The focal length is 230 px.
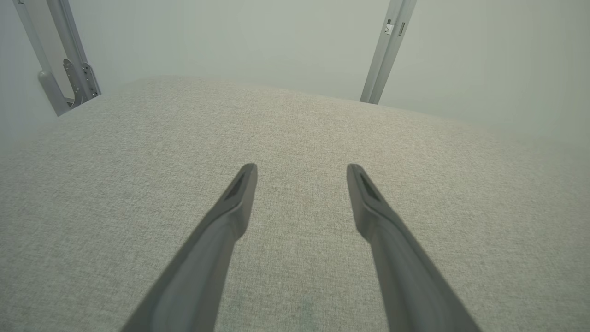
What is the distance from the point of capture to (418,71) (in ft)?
2.317

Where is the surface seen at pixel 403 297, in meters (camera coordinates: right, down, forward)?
(0.027, 0.036, 0.056)

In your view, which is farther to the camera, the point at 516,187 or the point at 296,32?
the point at 296,32

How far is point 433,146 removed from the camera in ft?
1.075

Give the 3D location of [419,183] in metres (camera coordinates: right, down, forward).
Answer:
(0.142, 0.031, 0.257)

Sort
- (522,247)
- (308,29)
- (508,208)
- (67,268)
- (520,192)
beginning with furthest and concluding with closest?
(308,29) > (520,192) > (508,208) > (522,247) > (67,268)

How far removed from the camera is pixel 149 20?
67.6 centimetres

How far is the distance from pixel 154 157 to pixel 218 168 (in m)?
0.072

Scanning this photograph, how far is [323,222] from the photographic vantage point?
20.3 centimetres

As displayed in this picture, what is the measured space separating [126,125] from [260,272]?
0.261 meters

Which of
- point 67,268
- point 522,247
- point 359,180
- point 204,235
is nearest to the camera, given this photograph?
point 204,235

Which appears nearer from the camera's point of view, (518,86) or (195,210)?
(195,210)

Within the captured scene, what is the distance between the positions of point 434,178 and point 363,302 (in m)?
0.178

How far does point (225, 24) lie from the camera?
26.29 inches

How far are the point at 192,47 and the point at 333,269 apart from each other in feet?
2.585

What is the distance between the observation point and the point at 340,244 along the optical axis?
190mm

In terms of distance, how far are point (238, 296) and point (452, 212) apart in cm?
21.9

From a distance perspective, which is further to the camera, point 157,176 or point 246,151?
point 246,151

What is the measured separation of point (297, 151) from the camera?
10.88 inches

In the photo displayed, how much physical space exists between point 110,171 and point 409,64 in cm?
78.3

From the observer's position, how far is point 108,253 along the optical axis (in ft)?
0.527

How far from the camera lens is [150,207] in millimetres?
193

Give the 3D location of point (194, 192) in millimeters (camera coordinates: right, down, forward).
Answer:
(-96, 33, 211)
